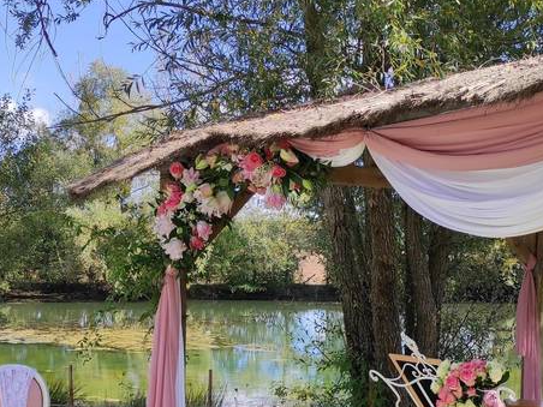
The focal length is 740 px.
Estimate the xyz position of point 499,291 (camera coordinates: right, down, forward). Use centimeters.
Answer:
(231, 90, 761)

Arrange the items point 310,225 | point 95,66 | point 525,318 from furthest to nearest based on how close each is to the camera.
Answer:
point 95,66 > point 310,225 > point 525,318

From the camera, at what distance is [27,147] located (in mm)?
8362

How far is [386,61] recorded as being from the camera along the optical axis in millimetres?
6091

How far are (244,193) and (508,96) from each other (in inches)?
63.4

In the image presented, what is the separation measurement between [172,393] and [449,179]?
1.83 meters

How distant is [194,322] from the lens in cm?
1567

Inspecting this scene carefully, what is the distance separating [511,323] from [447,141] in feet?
18.7

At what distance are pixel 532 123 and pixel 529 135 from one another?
0.05m

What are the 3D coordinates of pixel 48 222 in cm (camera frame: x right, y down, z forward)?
(-259, 23, 858)

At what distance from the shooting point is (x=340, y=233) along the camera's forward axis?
6597mm

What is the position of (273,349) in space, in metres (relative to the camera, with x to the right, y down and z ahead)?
(0.03, 2.50, 12.52)

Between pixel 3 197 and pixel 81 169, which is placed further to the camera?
pixel 81 169

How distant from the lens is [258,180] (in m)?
3.88

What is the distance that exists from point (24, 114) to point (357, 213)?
400 cm

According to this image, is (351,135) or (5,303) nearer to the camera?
(351,135)

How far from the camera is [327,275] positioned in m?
8.30

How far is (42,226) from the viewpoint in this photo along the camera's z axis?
8597 millimetres

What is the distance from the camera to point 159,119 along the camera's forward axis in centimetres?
718

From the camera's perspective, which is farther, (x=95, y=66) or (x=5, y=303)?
(x=95, y=66)

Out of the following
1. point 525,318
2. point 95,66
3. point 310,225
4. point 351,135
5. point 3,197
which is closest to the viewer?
point 351,135

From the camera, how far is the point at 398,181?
140 inches

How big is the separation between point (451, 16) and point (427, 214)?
285 centimetres
